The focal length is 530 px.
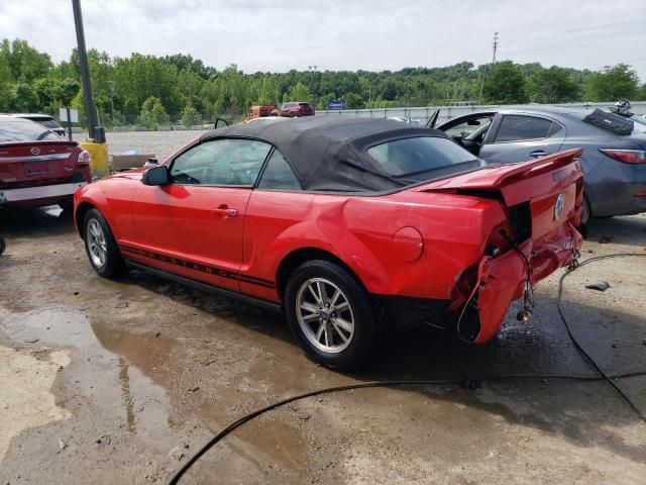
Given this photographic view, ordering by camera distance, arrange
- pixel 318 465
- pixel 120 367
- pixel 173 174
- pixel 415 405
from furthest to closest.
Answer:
pixel 173 174, pixel 120 367, pixel 415 405, pixel 318 465

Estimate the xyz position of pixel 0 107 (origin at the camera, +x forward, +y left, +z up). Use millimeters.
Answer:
(63969, 39124, 16348)

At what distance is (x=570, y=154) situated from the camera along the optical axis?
3.40m

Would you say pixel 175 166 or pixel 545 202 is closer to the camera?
pixel 545 202

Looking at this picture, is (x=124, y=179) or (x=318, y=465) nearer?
(x=318, y=465)

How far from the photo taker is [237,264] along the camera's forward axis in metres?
3.84

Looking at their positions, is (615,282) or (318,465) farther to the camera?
(615,282)

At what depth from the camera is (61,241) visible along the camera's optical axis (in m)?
7.12

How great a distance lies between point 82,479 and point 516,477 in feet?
6.64

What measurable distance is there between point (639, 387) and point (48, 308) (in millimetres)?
4617

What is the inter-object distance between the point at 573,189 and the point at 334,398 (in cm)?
208

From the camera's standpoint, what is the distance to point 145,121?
70.0m

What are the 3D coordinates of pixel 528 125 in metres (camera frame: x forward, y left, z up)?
(6.74, -2.62, 1.49)

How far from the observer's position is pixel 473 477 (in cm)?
240

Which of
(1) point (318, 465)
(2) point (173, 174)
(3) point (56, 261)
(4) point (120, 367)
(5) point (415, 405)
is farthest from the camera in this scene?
(3) point (56, 261)

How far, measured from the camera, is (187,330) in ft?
13.6

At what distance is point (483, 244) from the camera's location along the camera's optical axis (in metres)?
2.67

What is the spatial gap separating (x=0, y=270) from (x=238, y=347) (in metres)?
3.70

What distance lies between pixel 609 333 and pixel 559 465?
5.78 feet

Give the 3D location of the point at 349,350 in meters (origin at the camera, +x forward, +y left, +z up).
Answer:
(3.24, -0.16, -0.66)

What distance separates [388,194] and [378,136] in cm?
75

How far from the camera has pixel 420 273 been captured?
2830mm

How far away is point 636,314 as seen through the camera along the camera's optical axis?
4.20 meters
